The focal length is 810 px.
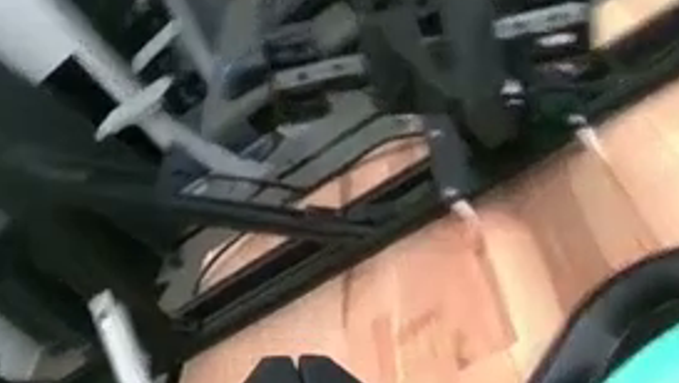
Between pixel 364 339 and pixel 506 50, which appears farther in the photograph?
pixel 364 339

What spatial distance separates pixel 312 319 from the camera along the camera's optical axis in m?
0.688

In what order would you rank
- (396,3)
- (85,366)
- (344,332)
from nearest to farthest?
(396,3)
(344,332)
(85,366)

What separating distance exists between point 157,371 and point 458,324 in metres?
0.327

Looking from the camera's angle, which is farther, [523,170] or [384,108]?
[523,170]

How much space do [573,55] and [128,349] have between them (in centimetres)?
45.7

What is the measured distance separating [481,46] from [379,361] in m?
0.249

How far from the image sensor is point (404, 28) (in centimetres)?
45.6

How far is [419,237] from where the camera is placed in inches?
27.03

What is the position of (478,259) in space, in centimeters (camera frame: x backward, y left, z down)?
(-61.4, -10.1, 5.2)

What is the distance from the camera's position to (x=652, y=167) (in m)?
0.576

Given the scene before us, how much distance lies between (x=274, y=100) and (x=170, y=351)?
36.4 centimetres

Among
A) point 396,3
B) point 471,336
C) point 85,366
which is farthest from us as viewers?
point 85,366

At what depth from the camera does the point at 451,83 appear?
0.449 meters

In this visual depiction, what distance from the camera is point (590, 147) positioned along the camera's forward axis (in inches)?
24.98

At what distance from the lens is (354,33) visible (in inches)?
18.54

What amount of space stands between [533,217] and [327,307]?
0.186m

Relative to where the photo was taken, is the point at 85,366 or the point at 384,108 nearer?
the point at 384,108

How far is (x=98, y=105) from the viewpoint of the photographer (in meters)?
3.532

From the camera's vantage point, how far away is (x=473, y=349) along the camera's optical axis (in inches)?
21.44

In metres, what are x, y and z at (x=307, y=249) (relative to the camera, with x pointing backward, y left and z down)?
(-0.745, 0.032, 0.054)

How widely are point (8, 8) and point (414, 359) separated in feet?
10.531

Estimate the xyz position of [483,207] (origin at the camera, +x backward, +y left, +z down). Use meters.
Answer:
(-0.660, -0.111, 0.014)
